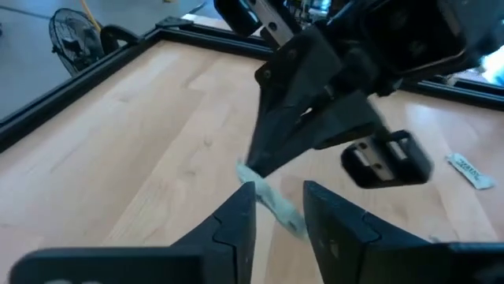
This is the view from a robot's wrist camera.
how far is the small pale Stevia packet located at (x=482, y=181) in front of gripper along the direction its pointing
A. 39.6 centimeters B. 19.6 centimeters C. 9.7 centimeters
B
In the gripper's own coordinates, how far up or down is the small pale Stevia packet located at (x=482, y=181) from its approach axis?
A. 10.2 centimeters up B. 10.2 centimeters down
B
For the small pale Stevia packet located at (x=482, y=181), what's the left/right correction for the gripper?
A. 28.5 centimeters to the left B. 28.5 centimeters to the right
B
